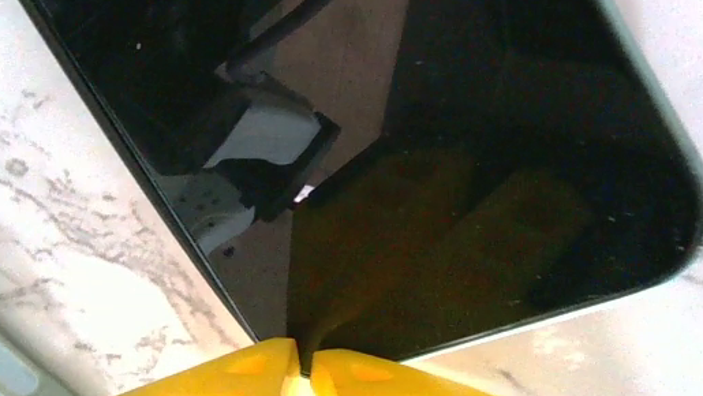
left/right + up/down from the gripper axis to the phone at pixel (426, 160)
The gripper should go 18 mm to the right and 36 mm up.
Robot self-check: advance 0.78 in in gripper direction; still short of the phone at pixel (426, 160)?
no
